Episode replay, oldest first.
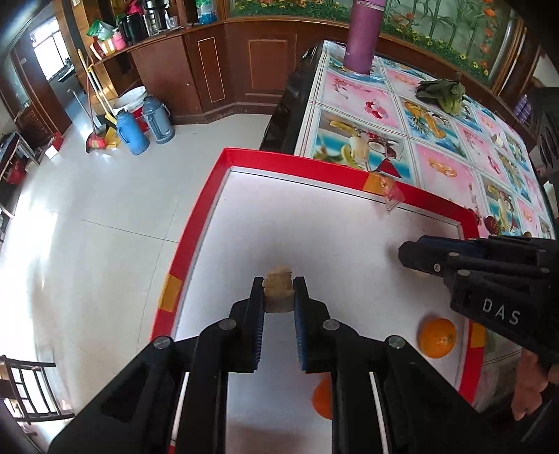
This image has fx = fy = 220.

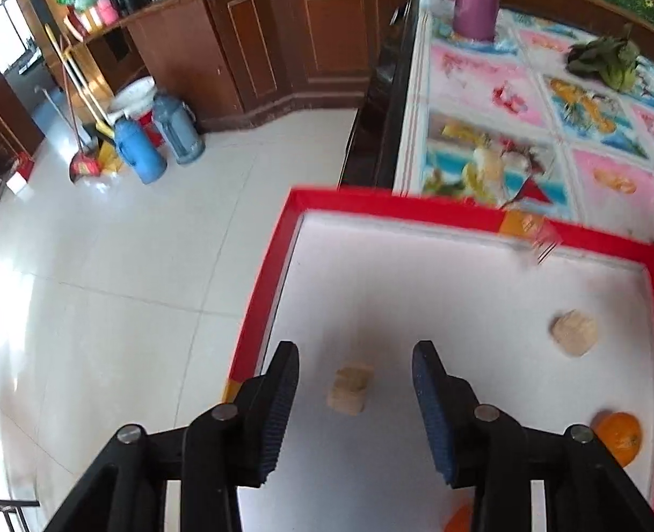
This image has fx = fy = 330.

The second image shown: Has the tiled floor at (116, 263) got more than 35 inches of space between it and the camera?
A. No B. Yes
B
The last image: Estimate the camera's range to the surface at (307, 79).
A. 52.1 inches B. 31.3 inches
A
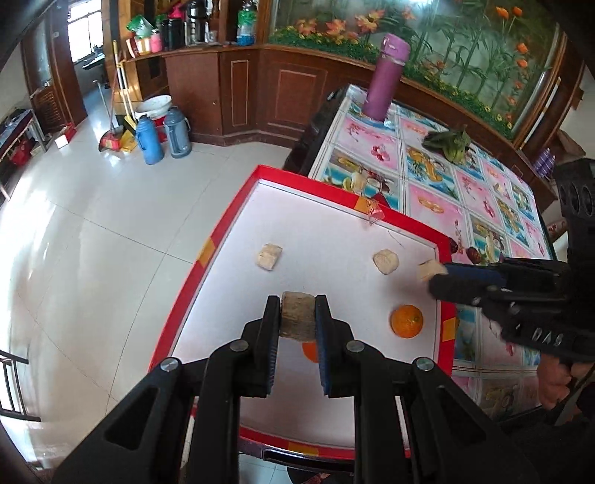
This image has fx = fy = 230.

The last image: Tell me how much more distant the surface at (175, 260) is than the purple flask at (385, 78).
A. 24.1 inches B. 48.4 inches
A
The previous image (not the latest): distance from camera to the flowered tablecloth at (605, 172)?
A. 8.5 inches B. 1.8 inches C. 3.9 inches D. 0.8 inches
A
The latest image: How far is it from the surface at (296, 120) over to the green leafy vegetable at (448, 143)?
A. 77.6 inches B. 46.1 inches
B
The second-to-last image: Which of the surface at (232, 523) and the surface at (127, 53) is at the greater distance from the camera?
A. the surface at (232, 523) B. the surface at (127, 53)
B
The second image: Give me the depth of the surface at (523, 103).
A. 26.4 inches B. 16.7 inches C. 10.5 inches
C
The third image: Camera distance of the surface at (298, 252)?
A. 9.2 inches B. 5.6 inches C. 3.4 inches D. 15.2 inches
A
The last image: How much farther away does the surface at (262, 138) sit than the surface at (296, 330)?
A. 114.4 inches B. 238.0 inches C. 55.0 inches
C
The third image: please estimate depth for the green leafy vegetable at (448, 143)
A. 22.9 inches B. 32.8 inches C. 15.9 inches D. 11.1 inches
C
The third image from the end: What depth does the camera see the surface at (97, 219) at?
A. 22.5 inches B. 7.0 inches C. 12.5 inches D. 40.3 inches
D
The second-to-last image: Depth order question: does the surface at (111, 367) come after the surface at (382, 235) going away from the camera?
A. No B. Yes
B
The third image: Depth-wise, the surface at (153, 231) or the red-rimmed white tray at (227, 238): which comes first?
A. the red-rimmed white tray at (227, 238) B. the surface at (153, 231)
A
